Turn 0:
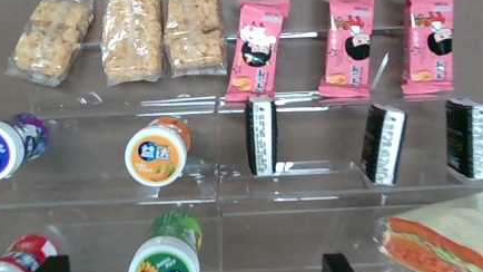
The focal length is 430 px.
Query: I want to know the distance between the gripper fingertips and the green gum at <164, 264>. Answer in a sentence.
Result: The green gum at <164, 264> is 7.7 in away.
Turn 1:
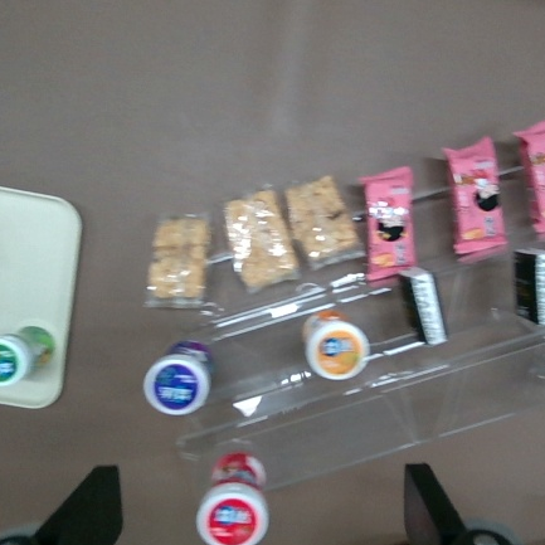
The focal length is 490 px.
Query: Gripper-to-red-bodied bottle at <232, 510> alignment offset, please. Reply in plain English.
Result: Needs 1.8 in left and 5.9 in down to point at the red-bodied bottle at <232, 510>.
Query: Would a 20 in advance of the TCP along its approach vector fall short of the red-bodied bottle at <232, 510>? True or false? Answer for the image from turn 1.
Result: False
